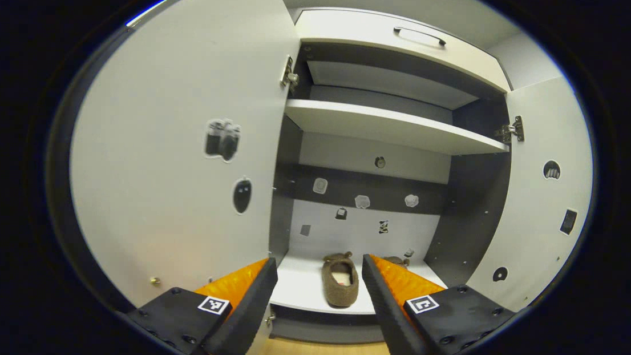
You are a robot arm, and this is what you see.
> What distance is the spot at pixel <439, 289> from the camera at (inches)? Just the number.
2.8
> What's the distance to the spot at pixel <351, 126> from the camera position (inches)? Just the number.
16.6
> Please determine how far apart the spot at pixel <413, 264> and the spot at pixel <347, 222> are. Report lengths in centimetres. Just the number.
33.0
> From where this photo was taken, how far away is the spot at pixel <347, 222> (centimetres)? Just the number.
57.9
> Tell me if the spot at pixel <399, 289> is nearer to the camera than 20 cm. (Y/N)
Y.
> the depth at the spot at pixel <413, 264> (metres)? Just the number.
0.539
